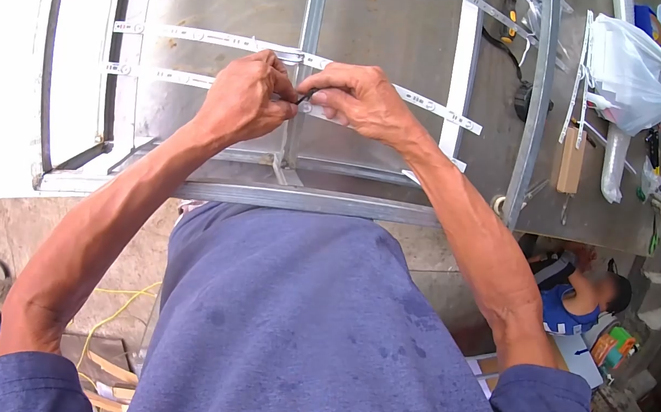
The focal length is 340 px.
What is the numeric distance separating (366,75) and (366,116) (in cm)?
4.5

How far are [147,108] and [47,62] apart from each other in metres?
0.217

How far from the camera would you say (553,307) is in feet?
4.471

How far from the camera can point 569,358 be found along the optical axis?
5.013ft

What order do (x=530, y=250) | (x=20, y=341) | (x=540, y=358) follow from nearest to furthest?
(x=20, y=341), (x=540, y=358), (x=530, y=250)

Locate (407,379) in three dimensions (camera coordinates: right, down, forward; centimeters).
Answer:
(5.7, 11.7, 20.5)

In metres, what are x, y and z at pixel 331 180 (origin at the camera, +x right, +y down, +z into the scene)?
(0.002, -0.043, 0.557)

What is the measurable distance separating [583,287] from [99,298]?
236.0 cm

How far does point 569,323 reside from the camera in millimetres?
1286

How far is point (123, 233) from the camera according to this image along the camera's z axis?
0.251 meters

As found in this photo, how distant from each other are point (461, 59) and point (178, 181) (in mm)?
411

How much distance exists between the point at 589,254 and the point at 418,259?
1.045 m

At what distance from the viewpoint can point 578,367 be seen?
4.833 ft

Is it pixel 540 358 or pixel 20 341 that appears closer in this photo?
pixel 20 341

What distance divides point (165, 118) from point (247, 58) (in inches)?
8.49

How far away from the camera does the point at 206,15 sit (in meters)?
0.417

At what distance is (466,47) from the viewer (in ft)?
1.397

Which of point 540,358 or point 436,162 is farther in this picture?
point 436,162

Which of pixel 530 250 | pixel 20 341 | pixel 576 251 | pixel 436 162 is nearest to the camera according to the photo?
pixel 20 341

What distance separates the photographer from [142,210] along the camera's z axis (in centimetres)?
26.0

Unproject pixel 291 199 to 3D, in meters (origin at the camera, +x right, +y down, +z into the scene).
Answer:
(-0.040, -0.006, 0.343)

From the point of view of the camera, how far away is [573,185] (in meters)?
0.656
